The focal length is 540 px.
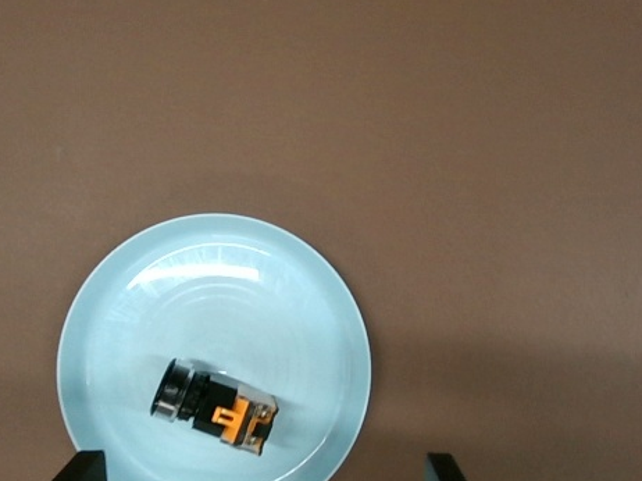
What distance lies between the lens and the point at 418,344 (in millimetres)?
332

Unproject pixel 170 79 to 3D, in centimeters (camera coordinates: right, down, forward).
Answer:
(-9.7, -10.2, 34.7)

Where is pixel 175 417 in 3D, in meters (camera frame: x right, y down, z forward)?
(-0.080, 0.098, 0.288)

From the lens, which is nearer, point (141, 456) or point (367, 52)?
point (141, 456)

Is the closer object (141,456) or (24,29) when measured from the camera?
(141,456)

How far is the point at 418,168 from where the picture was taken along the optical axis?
345mm

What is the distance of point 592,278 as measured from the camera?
0.340 m

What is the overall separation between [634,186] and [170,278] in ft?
0.971

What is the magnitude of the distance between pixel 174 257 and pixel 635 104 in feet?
1.003

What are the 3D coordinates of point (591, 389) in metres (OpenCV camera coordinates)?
(0.167, 0.093, 0.332)

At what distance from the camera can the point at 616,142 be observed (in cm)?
35.0

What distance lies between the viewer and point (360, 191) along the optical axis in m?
0.342

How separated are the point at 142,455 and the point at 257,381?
84 mm

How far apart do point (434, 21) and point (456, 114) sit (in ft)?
0.204

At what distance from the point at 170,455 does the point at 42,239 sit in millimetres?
157

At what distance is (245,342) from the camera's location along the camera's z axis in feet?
1.070

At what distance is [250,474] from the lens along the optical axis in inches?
12.39

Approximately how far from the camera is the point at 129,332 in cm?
32.5

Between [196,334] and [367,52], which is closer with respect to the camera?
[196,334]

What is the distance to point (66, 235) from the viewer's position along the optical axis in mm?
334

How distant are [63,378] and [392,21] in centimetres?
30.2
